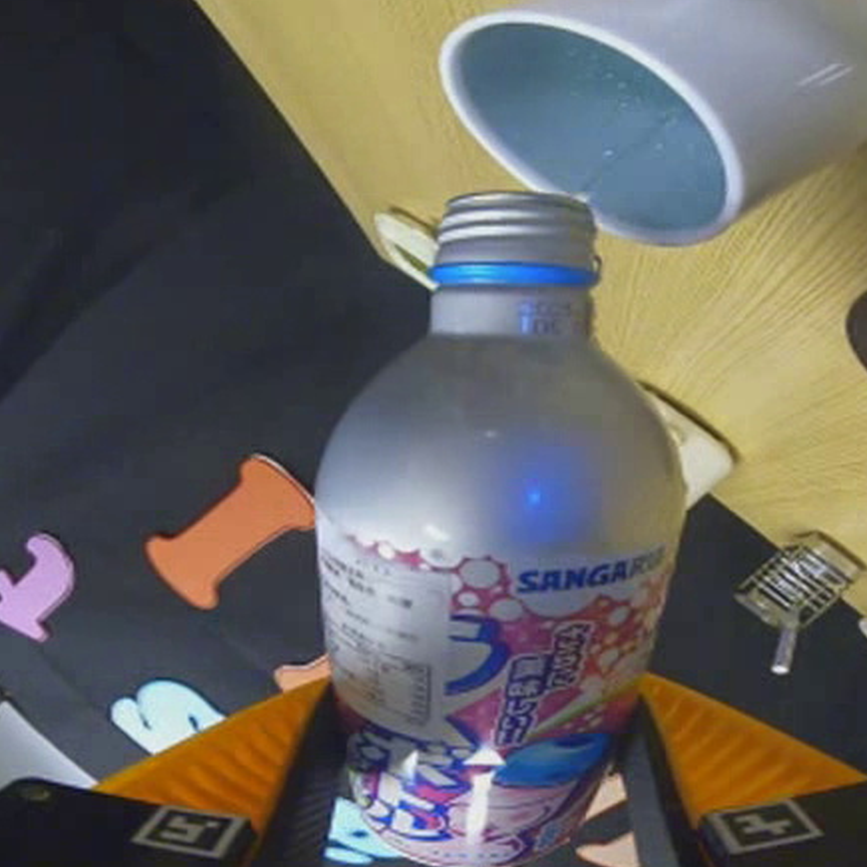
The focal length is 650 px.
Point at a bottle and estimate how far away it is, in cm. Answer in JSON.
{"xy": [499, 467], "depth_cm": 9.0}
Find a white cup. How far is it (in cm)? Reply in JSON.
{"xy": [686, 78], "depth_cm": 8.5}
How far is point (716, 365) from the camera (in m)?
0.347
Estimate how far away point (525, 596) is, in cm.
9.1
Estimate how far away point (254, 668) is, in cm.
78.7
